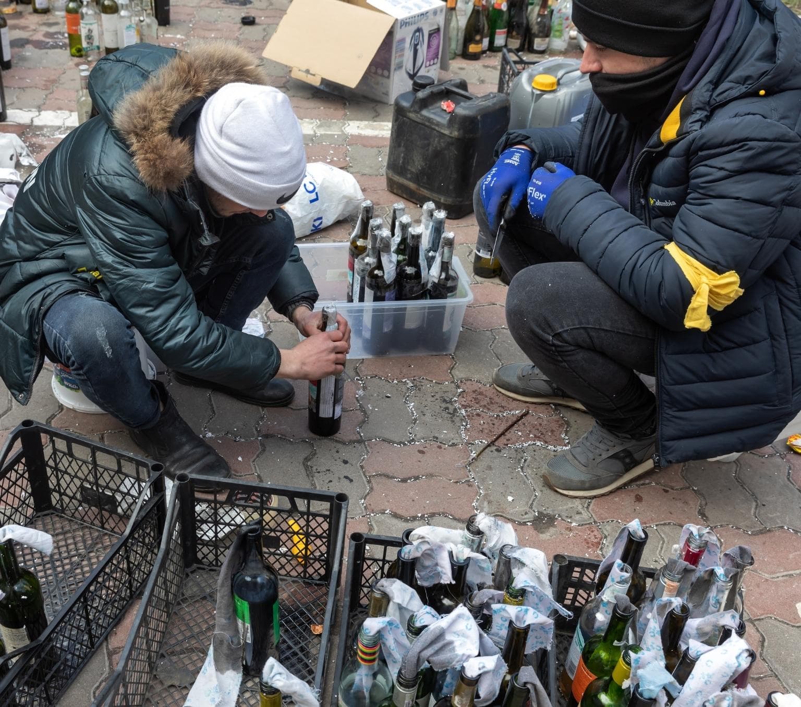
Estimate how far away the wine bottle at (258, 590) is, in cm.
201.4
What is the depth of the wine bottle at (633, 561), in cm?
204.7
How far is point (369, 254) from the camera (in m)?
3.107
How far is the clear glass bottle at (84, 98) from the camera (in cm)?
435.9
